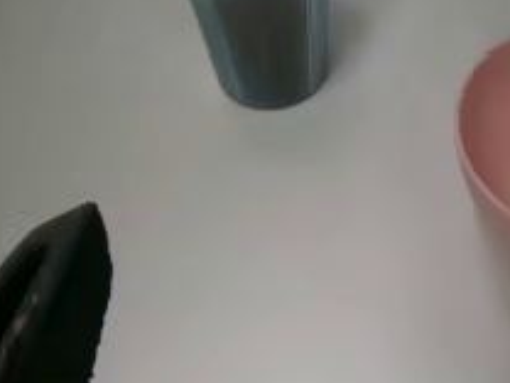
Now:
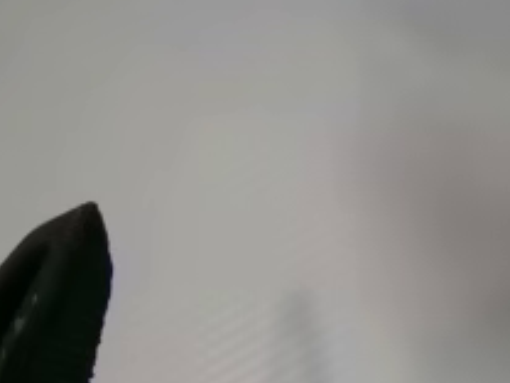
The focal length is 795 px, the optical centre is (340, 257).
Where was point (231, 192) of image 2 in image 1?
[153, 243]
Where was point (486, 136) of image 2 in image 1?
[303, 192]
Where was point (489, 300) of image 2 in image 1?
[313, 278]
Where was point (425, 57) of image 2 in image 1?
[263, 157]
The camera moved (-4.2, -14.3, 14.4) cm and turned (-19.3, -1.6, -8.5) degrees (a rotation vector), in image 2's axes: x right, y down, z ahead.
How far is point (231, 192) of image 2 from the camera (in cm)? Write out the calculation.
In image 1: (153, 243)
Lens distortion: small
With the camera's turn undone = (153, 243) rotated by (19.3, 1.6, 8.5) degrees = (189, -64)
Disparity in y = -64 - 192 = -256 px
Pixels from centre = -64 - 257 = -321 px
Depth = (focal length · move down - pixels from centre · move ahead) / disparity = (795 · (-14.3) - (-321) · 14.4) / (-256) = (-11368.5 - (-4622.4)) / (-256) = -6746.1 / (-256) = 26.4 cm
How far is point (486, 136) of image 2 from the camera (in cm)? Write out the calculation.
In image 1: (303, 192)
Lens distortion: small
With the camera's turn undone = (303, 192) rotated by (19.3, 1.6, 8.5) degrees = (355, -99)
Disparity in y = -99 - 136 = -235 px
Pixels from centre = -99 - 257 = -356 px
Depth = (focal length · move down - pixels from centre · move ahead) / disparity = (795 · (-14.3) - (-356) · 14.4) / (-235) = (-11368.5 - (-5126.4)) / (-235) = -6242.1 / (-235) = 26.6 cm
